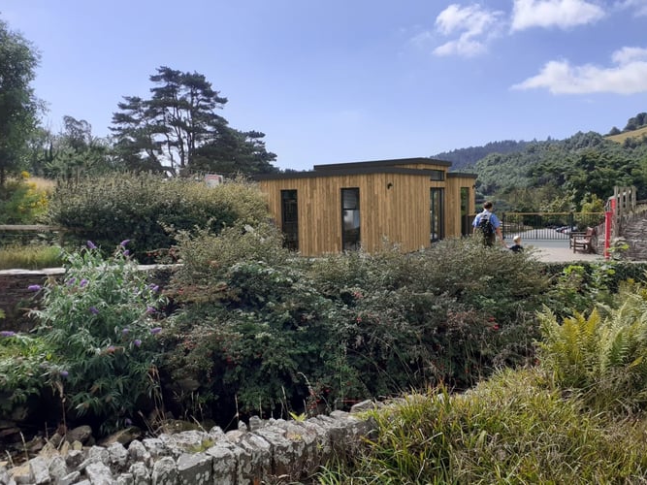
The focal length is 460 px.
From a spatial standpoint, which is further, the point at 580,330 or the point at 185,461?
the point at 580,330

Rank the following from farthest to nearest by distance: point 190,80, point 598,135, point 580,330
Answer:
point 598,135 > point 190,80 > point 580,330

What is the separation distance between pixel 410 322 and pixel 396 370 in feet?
1.79

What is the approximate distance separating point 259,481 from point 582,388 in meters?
2.09

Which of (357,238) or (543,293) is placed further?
(357,238)

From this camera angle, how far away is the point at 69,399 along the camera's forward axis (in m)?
3.91

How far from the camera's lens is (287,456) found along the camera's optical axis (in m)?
2.34

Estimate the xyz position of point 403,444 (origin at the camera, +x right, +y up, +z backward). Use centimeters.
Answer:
(41, -103, -232)

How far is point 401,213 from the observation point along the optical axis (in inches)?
470

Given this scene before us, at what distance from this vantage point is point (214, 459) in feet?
7.29

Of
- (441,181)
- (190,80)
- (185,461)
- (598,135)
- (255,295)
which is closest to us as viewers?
(185,461)

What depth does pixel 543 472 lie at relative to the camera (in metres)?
2.14

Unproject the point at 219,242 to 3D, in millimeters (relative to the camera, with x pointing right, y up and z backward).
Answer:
(-1187, 6, -5212)

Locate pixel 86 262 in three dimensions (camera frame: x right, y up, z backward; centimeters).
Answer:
(-258, -22, -496)

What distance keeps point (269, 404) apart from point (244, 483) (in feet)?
5.53

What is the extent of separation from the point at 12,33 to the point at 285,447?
17397 millimetres

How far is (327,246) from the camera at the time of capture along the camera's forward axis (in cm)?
1208

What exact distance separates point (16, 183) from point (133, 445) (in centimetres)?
1556

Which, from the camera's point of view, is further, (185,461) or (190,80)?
(190,80)

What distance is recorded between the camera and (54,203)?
325 inches

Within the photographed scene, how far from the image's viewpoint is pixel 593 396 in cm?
285

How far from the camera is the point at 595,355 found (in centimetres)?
303

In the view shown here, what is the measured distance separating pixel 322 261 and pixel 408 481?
3.41 m
